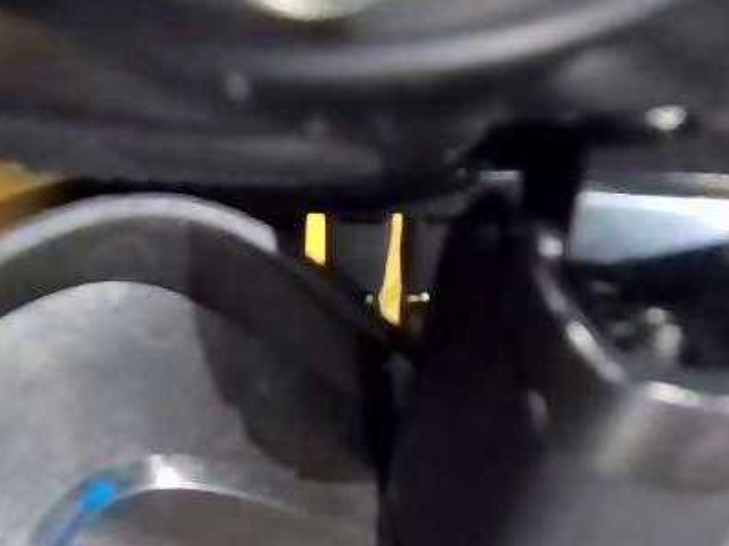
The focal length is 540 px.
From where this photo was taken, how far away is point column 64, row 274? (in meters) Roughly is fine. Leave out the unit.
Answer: 0.07
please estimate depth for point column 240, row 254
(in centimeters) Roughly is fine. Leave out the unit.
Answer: 7
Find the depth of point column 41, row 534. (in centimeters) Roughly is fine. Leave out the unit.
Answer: 7
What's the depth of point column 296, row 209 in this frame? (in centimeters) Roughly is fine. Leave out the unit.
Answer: 7
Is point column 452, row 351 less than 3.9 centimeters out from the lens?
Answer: No
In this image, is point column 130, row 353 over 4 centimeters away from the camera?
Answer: Yes
